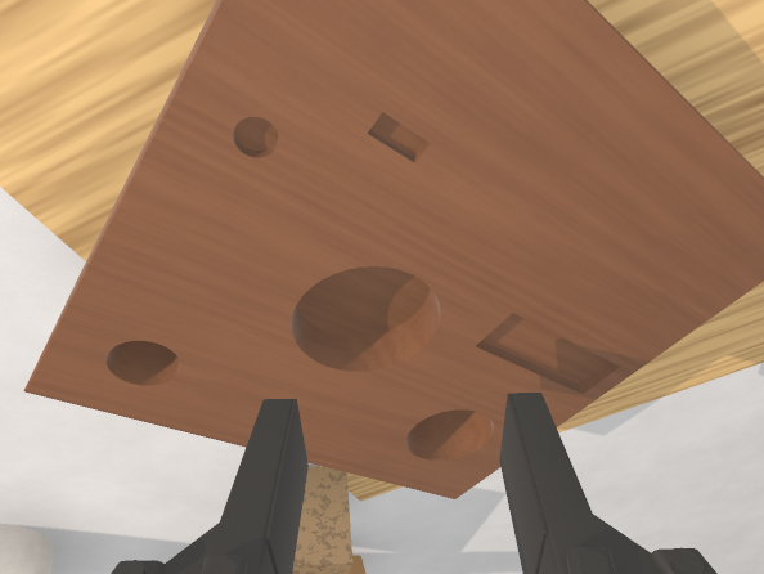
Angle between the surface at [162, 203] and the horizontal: 0°
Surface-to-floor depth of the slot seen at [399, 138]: 0.3 cm
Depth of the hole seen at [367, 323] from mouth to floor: 1.7 cm
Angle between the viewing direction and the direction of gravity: 43°
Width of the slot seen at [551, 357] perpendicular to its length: 1.9 cm
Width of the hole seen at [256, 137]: 1.1 cm
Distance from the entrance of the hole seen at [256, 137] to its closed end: 0.4 cm
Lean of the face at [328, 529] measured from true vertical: 0°
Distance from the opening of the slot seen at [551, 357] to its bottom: 0.5 cm
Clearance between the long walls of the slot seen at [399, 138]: 0.7 cm
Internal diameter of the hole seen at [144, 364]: 2.2 cm
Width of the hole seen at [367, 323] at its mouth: 4.9 cm
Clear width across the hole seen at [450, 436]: 3.8 cm
